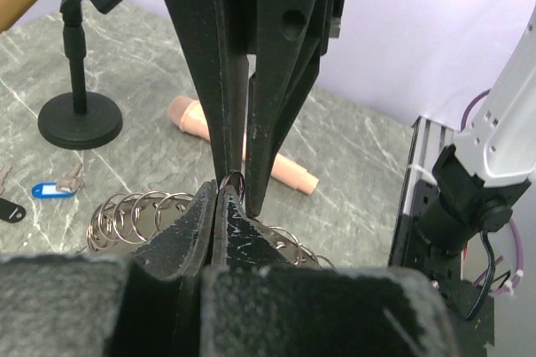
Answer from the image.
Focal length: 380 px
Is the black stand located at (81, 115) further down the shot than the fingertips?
No.

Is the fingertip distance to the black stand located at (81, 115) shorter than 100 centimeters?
Yes.

